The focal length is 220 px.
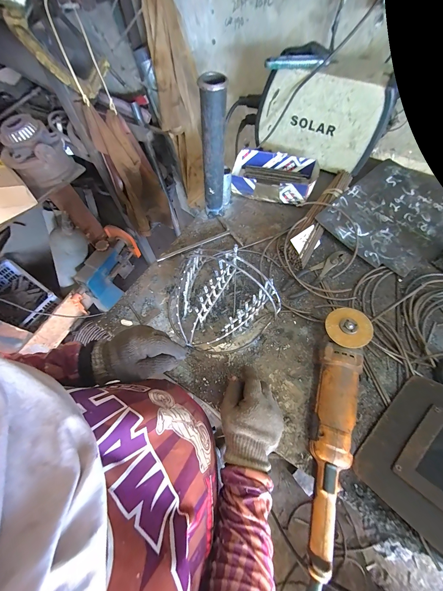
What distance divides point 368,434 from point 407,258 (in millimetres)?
412

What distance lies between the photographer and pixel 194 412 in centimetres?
34.9

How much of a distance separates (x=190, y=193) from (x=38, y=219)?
3.137 feet

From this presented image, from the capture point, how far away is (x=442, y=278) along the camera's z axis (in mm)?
525

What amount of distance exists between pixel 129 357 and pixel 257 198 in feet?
1.83

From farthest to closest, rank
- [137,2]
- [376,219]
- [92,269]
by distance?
1. [92,269]
2. [137,2]
3. [376,219]

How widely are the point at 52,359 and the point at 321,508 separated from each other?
45.7 cm

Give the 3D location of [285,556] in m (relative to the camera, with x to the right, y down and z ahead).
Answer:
(0.263, 1.067, 0.918)

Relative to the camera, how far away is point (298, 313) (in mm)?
512

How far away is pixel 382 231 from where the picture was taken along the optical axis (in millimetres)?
582

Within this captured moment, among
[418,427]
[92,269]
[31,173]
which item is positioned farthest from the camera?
[92,269]

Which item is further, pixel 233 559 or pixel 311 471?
pixel 311 471

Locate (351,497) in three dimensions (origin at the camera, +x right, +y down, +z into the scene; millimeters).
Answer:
(209, 324, 360)

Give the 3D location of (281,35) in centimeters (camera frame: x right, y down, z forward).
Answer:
(17.9, -77.4, 66.9)

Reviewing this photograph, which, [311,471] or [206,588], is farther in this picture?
[311,471]

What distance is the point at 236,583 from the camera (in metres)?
0.26

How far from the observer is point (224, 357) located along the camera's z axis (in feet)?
1.54

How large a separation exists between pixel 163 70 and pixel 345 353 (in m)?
0.98

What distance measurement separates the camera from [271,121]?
0.67 meters

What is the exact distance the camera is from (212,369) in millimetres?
455

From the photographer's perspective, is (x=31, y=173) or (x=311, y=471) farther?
(x=31, y=173)

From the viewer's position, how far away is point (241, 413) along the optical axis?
359 mm

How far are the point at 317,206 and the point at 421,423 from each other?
52.0 centimetres
